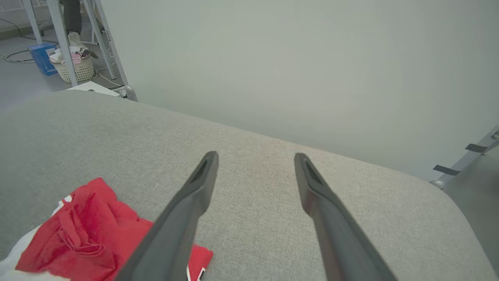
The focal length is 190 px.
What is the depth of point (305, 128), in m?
0.602
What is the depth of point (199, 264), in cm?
22.5
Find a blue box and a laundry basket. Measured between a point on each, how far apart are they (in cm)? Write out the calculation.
Blue box: pixel (42, 50), depth ~ 134.3 cm
Laundry basket: pixel (84, 68), depth ~ 130.0 cm
Difference across the image ~ 42.7 cm
Depth difference = 134.3 - 130.0 = 4.3 cm
Straight-line distance = sqrt(difference across the image**2 + depth difference**2) = sqrt(42.7**2 + 4.3**2) = 42.9 cm
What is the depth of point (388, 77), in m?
0.440
